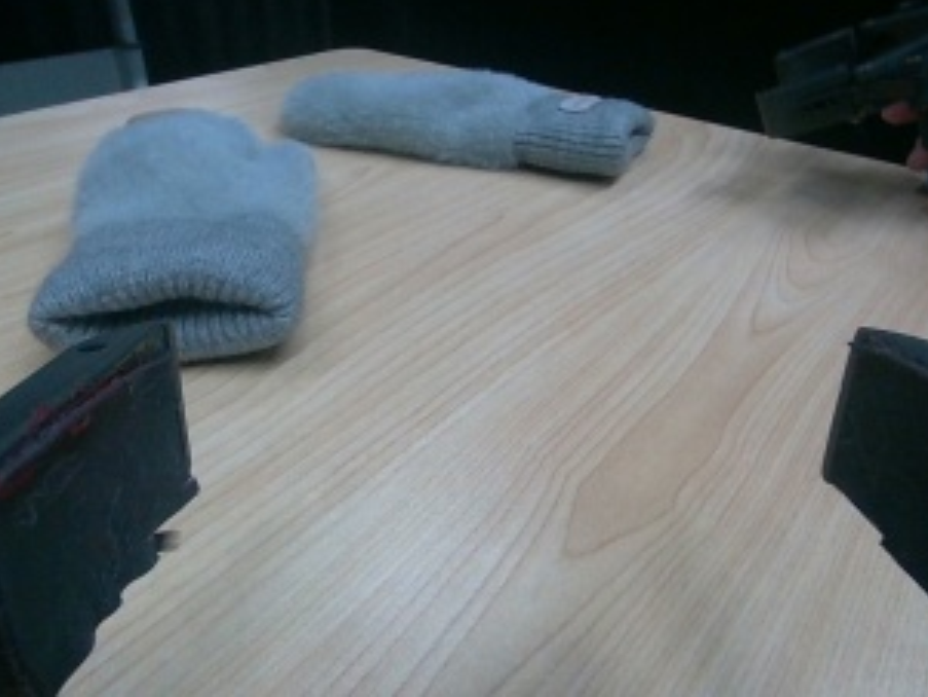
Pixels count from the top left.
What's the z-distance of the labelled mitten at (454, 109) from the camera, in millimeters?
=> The depth is 378 mm.
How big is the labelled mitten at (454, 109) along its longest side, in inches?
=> Estimated 8.4 in.
